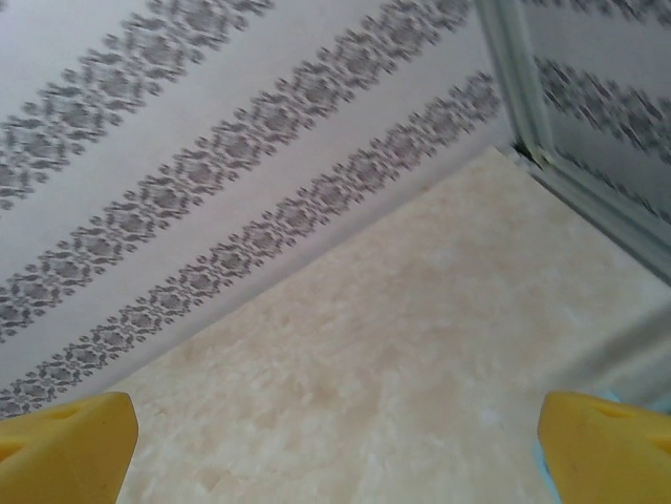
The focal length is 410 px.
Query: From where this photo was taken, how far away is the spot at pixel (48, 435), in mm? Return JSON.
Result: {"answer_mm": 69}
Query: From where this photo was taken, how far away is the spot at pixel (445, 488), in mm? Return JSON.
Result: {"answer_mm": 338}
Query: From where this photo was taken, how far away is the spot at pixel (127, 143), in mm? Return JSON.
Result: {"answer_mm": 484}
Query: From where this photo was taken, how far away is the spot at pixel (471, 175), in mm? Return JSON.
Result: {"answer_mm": 561}
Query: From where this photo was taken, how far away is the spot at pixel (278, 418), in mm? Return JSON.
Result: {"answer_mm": 474}
